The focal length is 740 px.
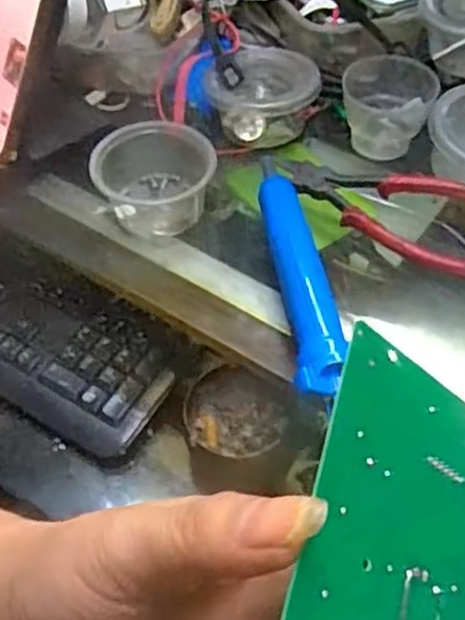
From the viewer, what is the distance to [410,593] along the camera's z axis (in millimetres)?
195

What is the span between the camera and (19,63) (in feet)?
1.511

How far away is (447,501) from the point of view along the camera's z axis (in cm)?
21.4

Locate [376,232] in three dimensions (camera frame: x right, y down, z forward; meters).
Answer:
(0.090, -0.048, 0.464)

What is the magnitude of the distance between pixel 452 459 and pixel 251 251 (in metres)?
0.345

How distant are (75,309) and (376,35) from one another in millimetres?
300

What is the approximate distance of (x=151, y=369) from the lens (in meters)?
0.533

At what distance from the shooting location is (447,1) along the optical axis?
1.624 feet

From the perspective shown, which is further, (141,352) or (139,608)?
(141,352)

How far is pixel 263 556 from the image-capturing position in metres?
0.175

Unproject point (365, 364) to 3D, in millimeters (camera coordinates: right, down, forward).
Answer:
(38, 16, 207)

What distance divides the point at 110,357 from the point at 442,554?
36.7 centimetres

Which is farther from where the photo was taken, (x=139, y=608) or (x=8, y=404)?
(x=8, y=404)

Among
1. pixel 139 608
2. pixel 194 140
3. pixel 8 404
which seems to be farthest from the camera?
pixel 8 404

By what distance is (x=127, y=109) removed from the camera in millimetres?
553

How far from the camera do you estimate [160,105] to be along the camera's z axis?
0.547 m

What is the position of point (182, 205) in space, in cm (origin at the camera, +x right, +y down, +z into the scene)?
(-3.2, -6.6, 46.6)

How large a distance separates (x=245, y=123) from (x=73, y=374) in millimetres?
218

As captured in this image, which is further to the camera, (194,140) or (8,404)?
(8,404)

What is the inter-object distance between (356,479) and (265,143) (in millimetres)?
377

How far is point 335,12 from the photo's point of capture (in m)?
0.542

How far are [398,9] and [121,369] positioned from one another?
0.321 metres

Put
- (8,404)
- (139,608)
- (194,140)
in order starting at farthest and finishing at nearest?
(8,404) > (194,140) > (139,608)
